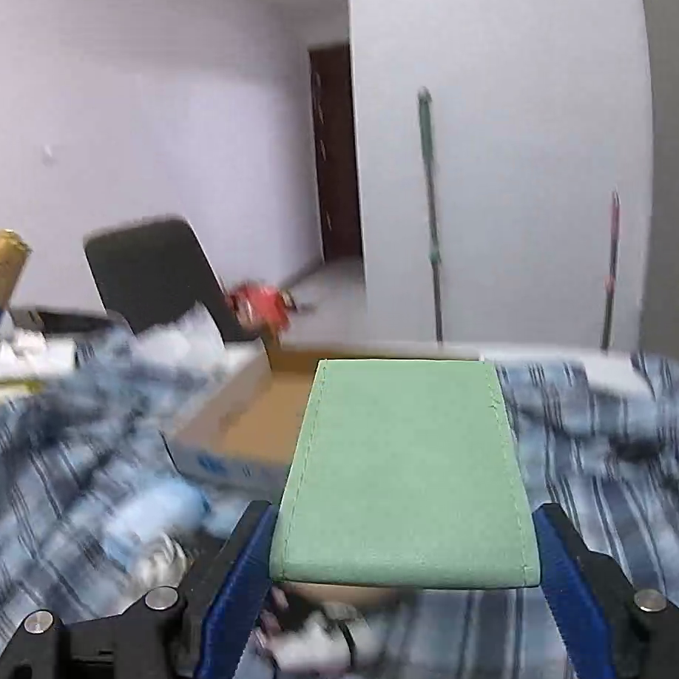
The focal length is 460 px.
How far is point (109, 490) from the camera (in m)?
0.314
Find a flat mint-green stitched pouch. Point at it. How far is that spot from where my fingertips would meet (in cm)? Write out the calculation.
Where the fingertips would meet: pixel (404, 515), depth ≈ 12.9 cm
Flat mint-green stitched pouch: pixel (402, 474), depth ≈ 12.9 cm
Forward = object depth - fingertip depth = 12.9 - 12.9 = 0.0 cm
Right of the fingertips ≈ 0.0 cm
Down from the fingertips ≈ -1.2 cm
Total distance = √(forward² + right² + down²) = √(0.0² + 0.0² + (-1.2)²) = 1.2 cm
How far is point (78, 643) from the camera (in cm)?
6.0
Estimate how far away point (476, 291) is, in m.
1.455
